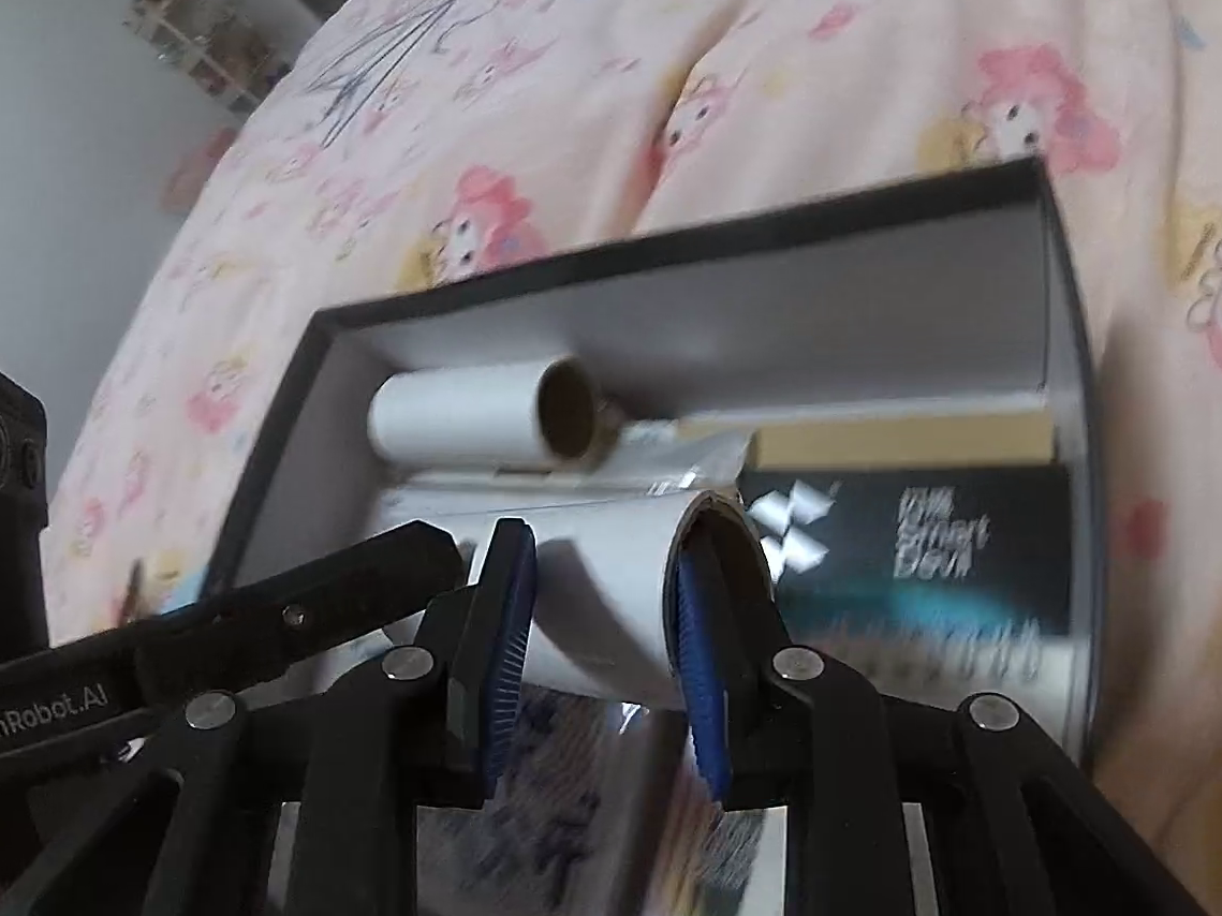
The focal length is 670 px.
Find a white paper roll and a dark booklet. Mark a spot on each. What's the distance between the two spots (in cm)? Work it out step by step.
White paper roll: pixel (469, 427), depth ≈ 25.8 cm
Dark booklet: pixel (919, 545), depth ≈ 15.9 cm
Difference across the image ≈ 13.9 cm
Depth difference = 25.8 − 15.9 = 9.9 cm
Straight-line distance = √(difference across the image² + depth difference²) = √(13.9² + 9.9²) = 17.1 cm
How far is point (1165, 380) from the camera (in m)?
0.150
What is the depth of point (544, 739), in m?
0.190
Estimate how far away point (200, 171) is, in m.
2.030
